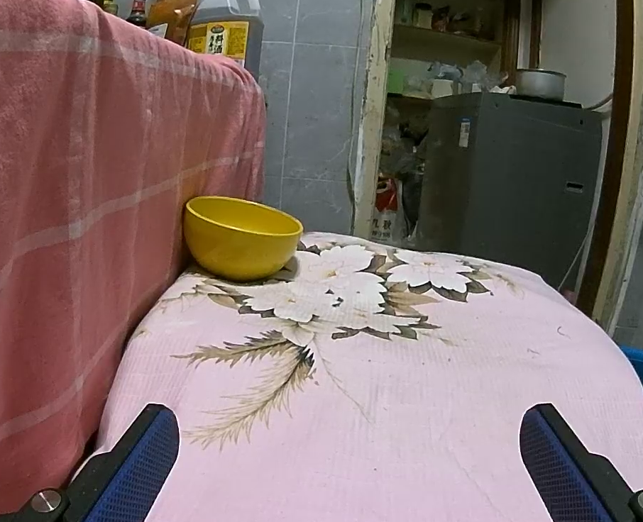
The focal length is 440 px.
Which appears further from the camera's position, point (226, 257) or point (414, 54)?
point (414, 54)

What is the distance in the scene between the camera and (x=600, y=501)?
0.063 metres

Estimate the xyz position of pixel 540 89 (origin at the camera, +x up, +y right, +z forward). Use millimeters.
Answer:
(627, 771, 1334)

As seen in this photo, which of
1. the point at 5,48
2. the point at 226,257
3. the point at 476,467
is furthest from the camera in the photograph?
the point at 226,257

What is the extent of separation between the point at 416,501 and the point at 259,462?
9.0cm

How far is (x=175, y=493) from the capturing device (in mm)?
194

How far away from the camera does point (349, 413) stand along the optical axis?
26.8cm

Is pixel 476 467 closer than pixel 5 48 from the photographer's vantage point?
No

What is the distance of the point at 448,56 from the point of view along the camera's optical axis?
2067 millimetres

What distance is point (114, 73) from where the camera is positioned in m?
0.235

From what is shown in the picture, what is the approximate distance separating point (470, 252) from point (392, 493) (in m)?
1.241

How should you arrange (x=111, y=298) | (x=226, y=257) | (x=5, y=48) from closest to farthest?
(x=5, y=48), (x=111, y=298), (x=226, y=257)

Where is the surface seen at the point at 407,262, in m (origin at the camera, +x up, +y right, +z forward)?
(-0.001, 0.106, 0.529)

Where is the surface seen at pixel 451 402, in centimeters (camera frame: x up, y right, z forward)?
(-9.8, 9.0, 28.2)

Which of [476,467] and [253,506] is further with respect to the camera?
[476,467]

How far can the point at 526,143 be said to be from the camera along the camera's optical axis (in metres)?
1.247

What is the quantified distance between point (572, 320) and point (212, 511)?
0.398 metres

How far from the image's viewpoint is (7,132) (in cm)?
15.0

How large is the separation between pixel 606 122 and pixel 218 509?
62.72 inches

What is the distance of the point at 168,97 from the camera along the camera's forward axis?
0.340m

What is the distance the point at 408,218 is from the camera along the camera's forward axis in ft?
6.291

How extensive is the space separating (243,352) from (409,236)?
1.672 metres

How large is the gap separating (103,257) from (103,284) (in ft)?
0.069
